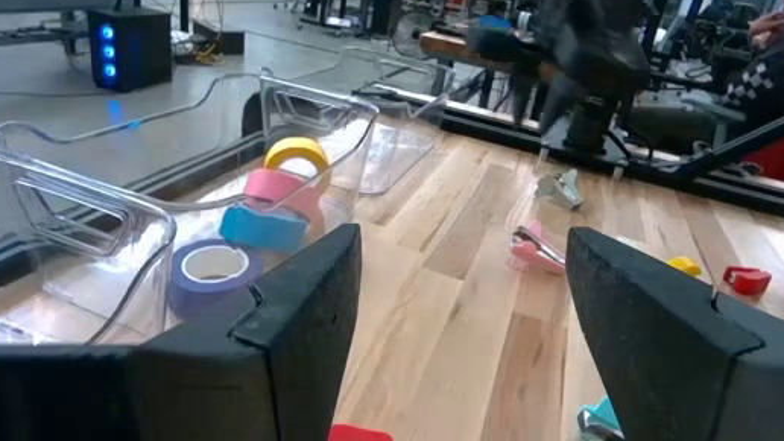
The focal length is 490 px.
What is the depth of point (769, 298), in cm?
47.2
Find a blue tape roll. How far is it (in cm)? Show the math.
Pixel: (256, 228)
Opposite edges: (221, 220), (304, 234)
Apparent size = √((304 − 221)² + (234 − 220)²) = 84 px
Actual size ≈ 6.2 cm
Depth = focal length × actual size / apparent size = 490 × 6.2 / 84 = 36.2 cm
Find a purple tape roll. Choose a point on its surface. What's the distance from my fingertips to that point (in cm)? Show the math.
Where the fingertips would meet: at (468, 257), depth ≈ 11.0 cm
Purple tape roll: at (218, 266), depth ≈ 33.4 cm
Ahead = object depth − fingertip depth = 33.4 − 11.0 = 22.4 cm
Right of the fingertips ≈ -15.0 cm
Down from the fingertips ≈ 4.6 cm
Straight-line distance = √(ahead² + right² + down²) = √(22.4² + (-15.0)² + 4.6²) = 27.3 cm
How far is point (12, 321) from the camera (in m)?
0.30
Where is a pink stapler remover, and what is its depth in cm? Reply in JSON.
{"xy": [532, 251], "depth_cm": 46.2}
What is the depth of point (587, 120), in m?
0.72
